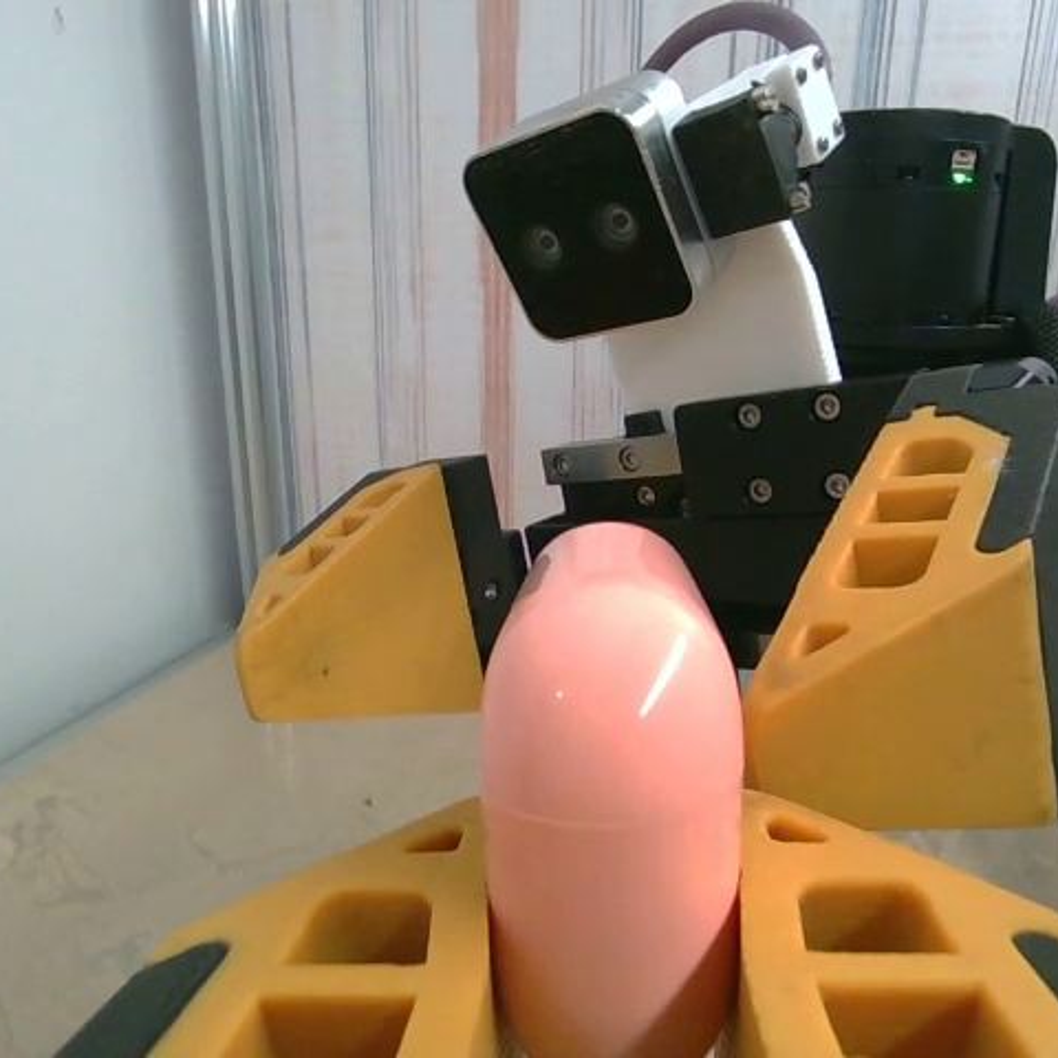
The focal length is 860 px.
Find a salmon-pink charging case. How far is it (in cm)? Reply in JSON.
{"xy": [609, 706], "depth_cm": 6.1}
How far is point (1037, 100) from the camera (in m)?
0.622
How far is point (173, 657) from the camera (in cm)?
87.2
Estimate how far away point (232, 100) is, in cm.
75.6
